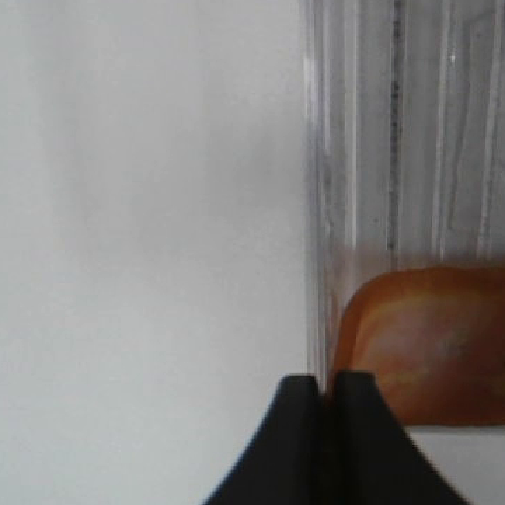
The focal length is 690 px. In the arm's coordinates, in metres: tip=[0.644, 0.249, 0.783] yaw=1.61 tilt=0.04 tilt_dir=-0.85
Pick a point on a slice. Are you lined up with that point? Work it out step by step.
Slice: pixel (460, 345)
Where the gripper would land: (323, 289)
Gap right in the picture ≈ 0.034 m
Gap up in the picture ≈ -0.010 m
Picture right, in the arm's axes = (cos(yaw), sin(yaw)) = (cos(1.61), sin(1.61)) = (-0.039, 0.999)
Picture up, in the arm's axes = (-sin(yaw), cos(yaw)) = (-0.999, -0.039)
Move = gap right × picture right + gap up × picture up = 0.034 × (-0.039, 0.999) + (-0.010) × (-0.999, -0.039) = (0.009, 0.034) m
New position = tip + move = (0.644, 0.249) + (0.009, 0.034) = (0.653, 0.283) m
Distance to move = √(0.009² + 0.034²) = 0.035 m
Lined up (within 0.02 m)? 0.035 ≥ 0.02, so no
